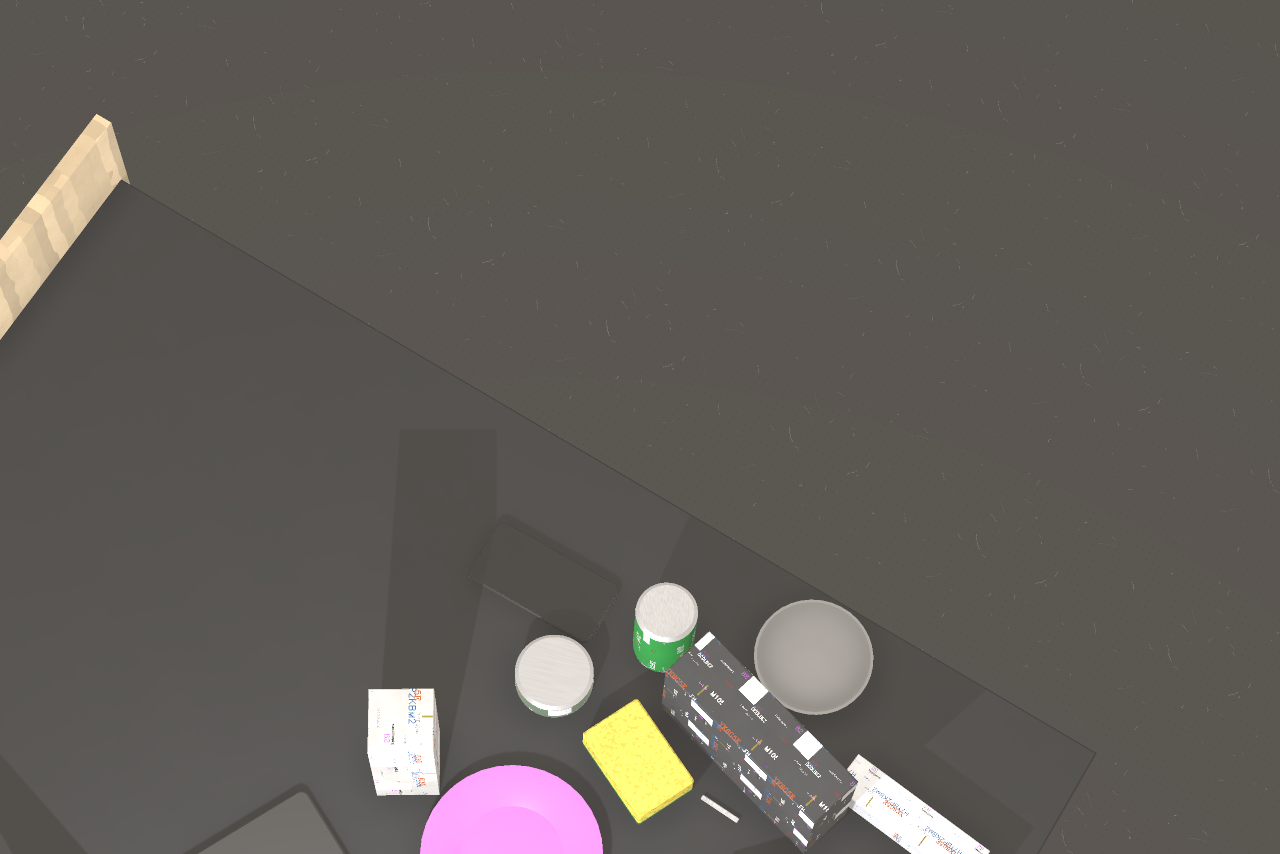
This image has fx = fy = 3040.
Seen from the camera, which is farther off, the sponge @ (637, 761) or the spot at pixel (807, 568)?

The spot at pixel (807, 568).

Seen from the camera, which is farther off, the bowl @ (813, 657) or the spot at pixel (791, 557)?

The spot at pixel (791, 557).

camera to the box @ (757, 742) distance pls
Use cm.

313 cm.

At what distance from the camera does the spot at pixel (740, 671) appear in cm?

316 cm.

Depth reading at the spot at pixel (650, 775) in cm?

322 cm.

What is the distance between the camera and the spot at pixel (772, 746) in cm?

313 cm.

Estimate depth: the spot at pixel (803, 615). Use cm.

332 cm.

